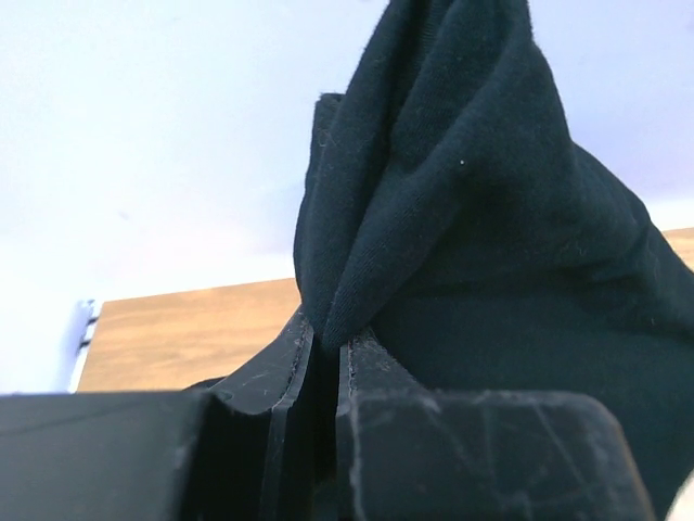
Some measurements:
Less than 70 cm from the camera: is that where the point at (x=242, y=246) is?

Yes.

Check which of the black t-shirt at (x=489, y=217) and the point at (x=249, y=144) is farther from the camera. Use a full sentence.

Measured from the camera, the farther of the black t-shirt at (x=489, y=217) and the point at (x=249, y=144) is the point at (x=249, y=144).

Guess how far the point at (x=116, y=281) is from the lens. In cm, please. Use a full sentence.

The point at (x=116, y=281) sits 50.0 cm from the camera.

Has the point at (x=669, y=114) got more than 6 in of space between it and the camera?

Yes.

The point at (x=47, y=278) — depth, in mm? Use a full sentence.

In camera coordinates, the point at (x=47, y=278) has a depth of 491 mm.

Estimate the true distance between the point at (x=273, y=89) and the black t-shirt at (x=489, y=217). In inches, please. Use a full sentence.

Going straight from the point at (x=273, y=89) to the black t-shirt at (x=489, y=217) covers 6.0 in.

